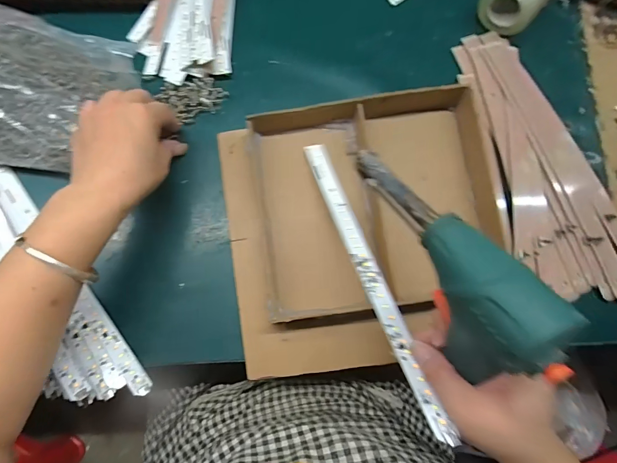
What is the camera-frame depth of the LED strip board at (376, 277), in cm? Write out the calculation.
Edges: (309, 145), (450, 446)
Physical span parallel to the image plane ≈ 28.6 cm
Span in the image = √((450 − 309)² + (446 − 145)²) = 332 px
Focal length ≈ 360 px
Depth = focal length × physical span ÷ span in the image = 360 × 28.6 ÷ 332 = 31.0 cm
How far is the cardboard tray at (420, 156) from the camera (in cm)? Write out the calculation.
Edges: (262, 223), (496, 191)
Physical span parallel to the image plane ≈ 23.2 cm
Span in the image = √((496 − 262)² + (223 − 191)²) = 236 px
Depth = focal length × physical span ÷ span in the image = 360 × 23.2 ÷ 236 = 35.4 cm
